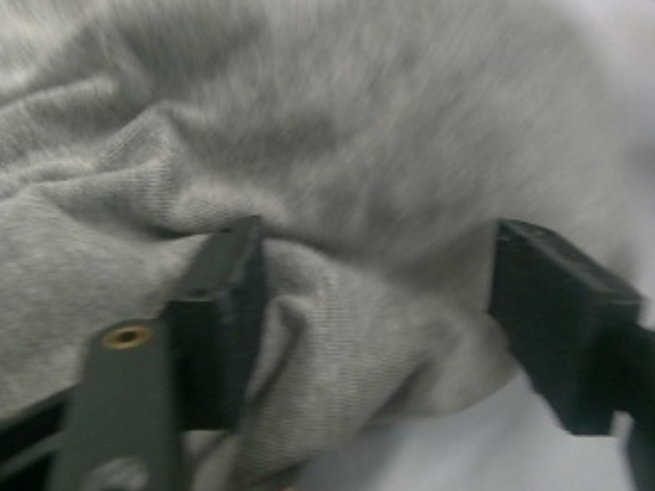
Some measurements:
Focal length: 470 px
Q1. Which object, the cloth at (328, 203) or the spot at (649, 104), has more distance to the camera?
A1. The spot at (649, 104)

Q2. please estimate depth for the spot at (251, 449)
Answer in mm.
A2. Roughly 100 millimeters

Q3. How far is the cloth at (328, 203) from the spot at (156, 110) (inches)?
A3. Roughly 2.2 inches

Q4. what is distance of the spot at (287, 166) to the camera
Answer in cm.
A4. Roughly 12.9 centimeters

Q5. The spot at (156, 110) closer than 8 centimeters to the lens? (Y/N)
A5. N

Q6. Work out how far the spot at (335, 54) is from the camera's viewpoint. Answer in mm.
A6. Roughly 124 millimeters

